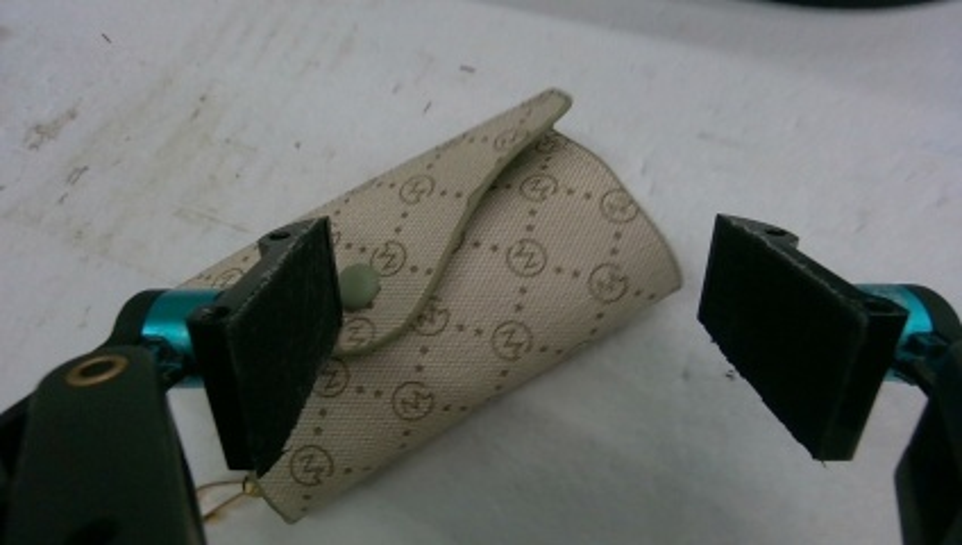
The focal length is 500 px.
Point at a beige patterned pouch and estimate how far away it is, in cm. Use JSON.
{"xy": [502, 232], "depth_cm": 10.8}
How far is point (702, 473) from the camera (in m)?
0.11
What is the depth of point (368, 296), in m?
0.10
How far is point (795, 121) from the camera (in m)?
0.14
